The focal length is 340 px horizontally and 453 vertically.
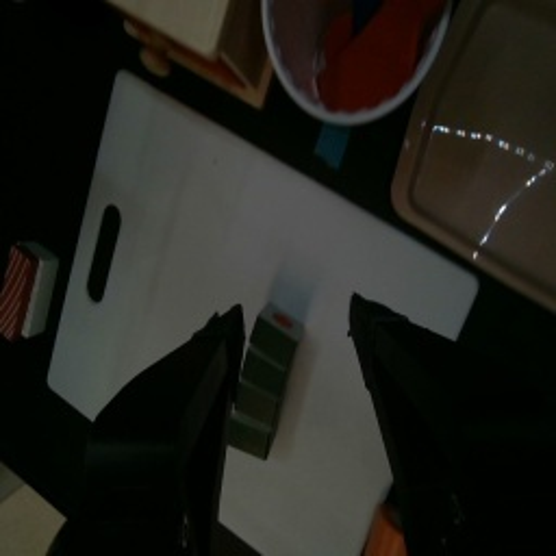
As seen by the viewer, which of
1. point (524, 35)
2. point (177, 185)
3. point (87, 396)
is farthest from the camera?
point (87, 396)

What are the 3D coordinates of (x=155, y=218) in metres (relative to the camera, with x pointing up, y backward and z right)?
(0.045, -0.335, -0.124)

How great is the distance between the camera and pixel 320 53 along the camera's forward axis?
27.7cm

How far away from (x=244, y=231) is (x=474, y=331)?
0.21 meters

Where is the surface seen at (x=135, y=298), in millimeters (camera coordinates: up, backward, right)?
(-15, -346, -148)

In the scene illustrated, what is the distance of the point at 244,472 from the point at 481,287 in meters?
0.25

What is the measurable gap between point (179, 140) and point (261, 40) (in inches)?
4.38

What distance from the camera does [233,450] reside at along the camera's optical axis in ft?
1.09

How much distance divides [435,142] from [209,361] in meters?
0.25

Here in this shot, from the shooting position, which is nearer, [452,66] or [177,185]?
[452,66]

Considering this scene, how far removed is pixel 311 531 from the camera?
1.049ft

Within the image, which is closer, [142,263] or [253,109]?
[253,109]

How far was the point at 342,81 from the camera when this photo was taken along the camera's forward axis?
252 millimetres

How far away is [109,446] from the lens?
70 mm

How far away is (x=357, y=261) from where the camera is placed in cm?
29.4

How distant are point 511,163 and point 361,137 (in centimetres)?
11.6

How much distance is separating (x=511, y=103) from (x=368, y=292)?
0.15 m

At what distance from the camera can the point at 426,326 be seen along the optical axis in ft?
0.93

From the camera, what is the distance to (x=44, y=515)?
1.317 feet

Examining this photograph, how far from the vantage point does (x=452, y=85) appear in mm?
265

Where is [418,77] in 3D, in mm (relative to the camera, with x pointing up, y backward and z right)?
(78, -173, 71)

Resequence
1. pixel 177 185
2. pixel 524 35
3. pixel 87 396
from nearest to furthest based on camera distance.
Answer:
pixel 524 35
pixel 177 185
pixel 87 396
